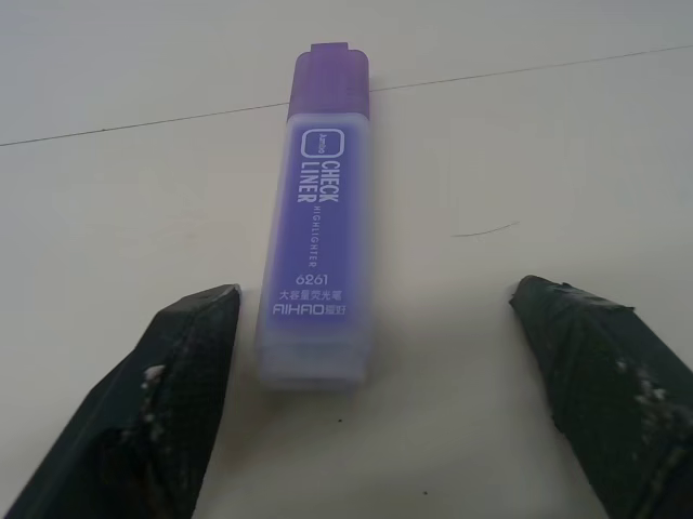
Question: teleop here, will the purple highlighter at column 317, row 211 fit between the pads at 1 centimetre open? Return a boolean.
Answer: false

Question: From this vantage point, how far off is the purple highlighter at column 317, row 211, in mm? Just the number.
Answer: 98

